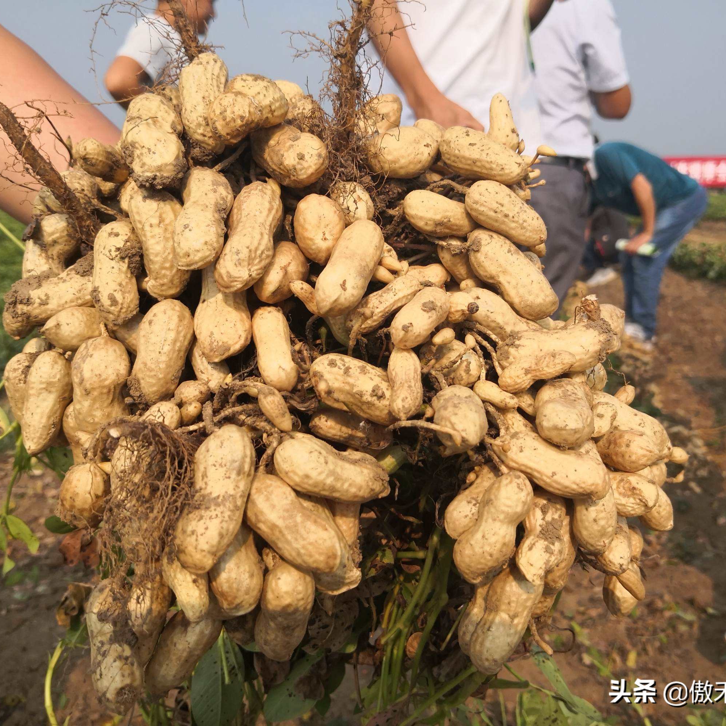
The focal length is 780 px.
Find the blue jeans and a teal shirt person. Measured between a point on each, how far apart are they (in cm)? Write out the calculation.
Blue jeans: pixel (656, 264), depth ≈ 404.3 cm
Teal shirt person: pixel (624, 172), depth ≈ 390.0 cm
Gap in the image plane ≈ 49.0 cm
Depth gap = 404.3 − 390.0 = 14.3 cm
Distance = √(gap in the image plane² + depth gap²) = √(49.0² + 14.3²) = 51.0 cm
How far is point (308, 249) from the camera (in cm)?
115.5
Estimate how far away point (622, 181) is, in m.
3.940
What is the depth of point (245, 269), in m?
1.104
